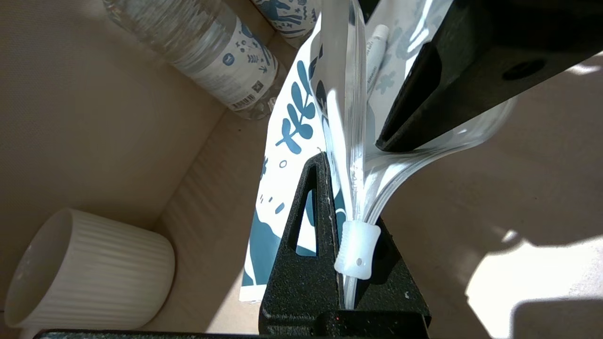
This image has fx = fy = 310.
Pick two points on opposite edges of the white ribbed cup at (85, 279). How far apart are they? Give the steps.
Real size ≈ 13.8 cm
Opposite edges: (20, 262), (164, 300)
Apparent size = sqrt((164 - 20)^2 + (300 - 262)^2) = 149 px
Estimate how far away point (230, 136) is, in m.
0.32
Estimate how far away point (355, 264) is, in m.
0.07
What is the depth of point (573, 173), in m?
0.16
